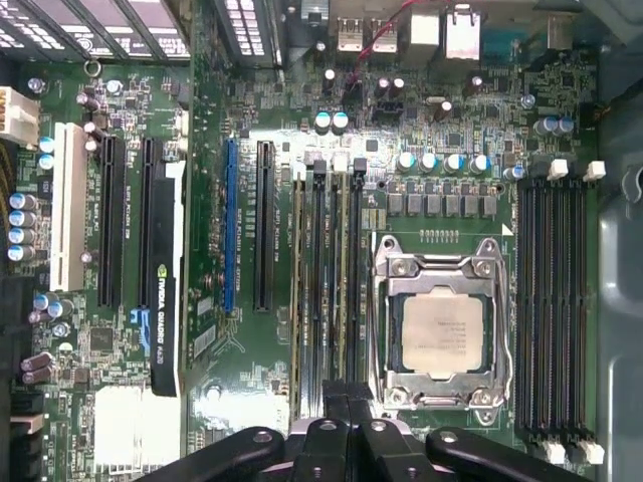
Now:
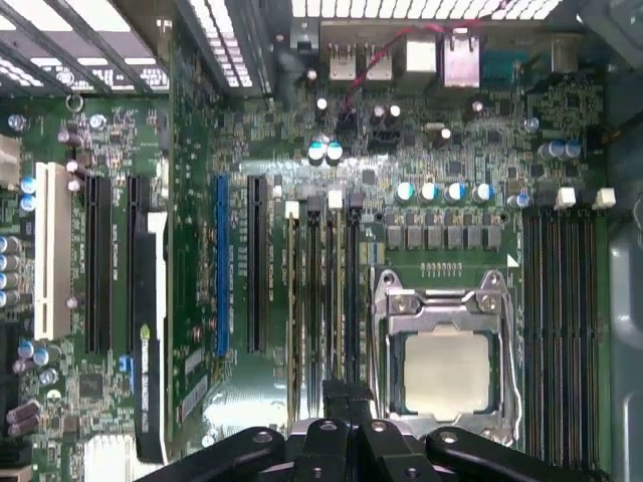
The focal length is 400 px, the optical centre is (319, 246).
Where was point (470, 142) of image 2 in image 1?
[469, 116]
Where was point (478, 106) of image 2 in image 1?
[478, 81]
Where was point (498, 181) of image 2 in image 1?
[495, 153]
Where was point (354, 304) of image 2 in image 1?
[355, 267]
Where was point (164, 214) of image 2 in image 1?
[182, 162]
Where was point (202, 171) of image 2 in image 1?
[216, 129]
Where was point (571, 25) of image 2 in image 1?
[566, 3]
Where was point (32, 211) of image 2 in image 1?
[50, 169]
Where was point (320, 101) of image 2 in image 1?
[328, 72]
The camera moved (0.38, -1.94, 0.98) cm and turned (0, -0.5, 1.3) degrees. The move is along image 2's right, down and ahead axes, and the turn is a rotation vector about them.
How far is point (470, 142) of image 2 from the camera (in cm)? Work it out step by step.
Same point in image 1: (469, 116)
Lens distortion: small
Corrected for the turn = (469, 116) rotated by (0, 0.5, -1.3) degrees = (470, 112)
Shift in y = 112 - 142 = -30 px
Pixels from centre = 112 - 246 = -134 px
Depth = (focal length * move down - pixels from centre * move ahead) / shift = (400 * (-1.94) - (-134) * 0.98) / (-30) = (-776 - (-131.32)) / (-30) = -644.68 / (-30) = 21.5 cm
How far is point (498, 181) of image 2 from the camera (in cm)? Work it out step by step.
Same point in image 1: (495, 153)
Lens distortion: small
Corrected for the turn = (495, 153) rotated by (0, 0.5, -1.3) degrees = (497, 149)
Shift in y = 149 - 181 = -32 px
Pixels from centre = 149 - 246 = -97 px
Depth = (focal length * move down - pixels from centre * move ahead) / shift = (400 * (-1.94) - (-97) * 0.98) / (-32) = (-776 - (-95.06)) / (-32) = -680.94 / (-32) = 21.3 cm
